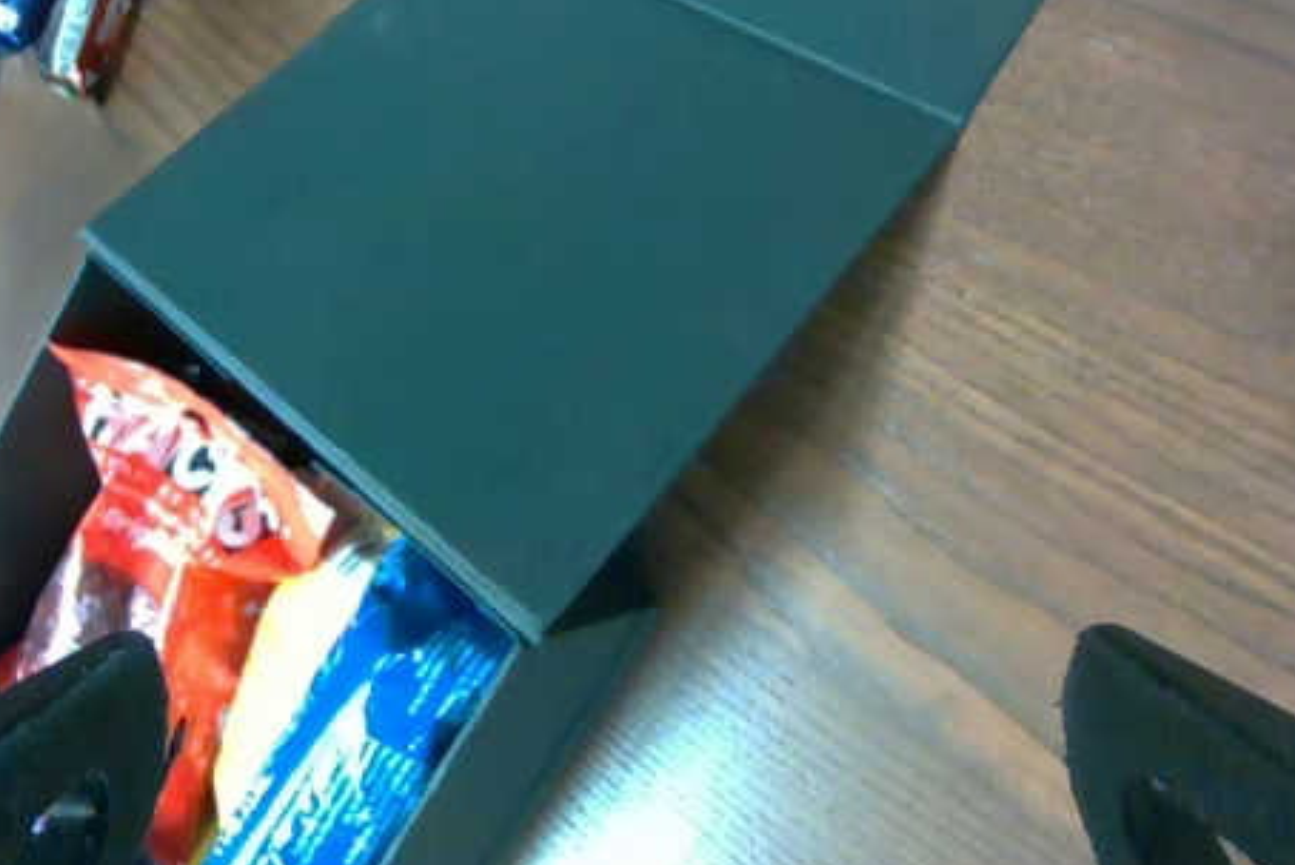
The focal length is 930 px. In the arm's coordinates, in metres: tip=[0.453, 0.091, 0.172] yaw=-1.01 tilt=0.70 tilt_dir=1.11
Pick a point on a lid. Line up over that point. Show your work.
Lid: pixel (500, 238)
Where the gripper would land: (861, 579)
Gap right in the picture ~ -0.092 m
Gap up in the picture ~ 0.096 m
Picture right, in the arm's axes = (cos(yaw), sin(yaw)) = (cos(-1.01), sin(-1.01)) = (0.532, -0.847)
Picture up, in the arm's axes = (-sin(yaw), cos(yaw)) = (0.847, 0.532)
Move = gap right * picture right + gap up * picture up = -0.092 * (0.532, -0.847) + 0.096 * (0.847, 0.532) = (0.032, 0.129) m
Target = tip + move = (0.453, 0.091) + (0.032, 0.129) = (0.485, 0.220) m
Distance to move = sqrt(0.032**2 + 0.129**2) = 0.133 m
Lined up already (within 0.02 m)? 0.133 >= 0.02, so no
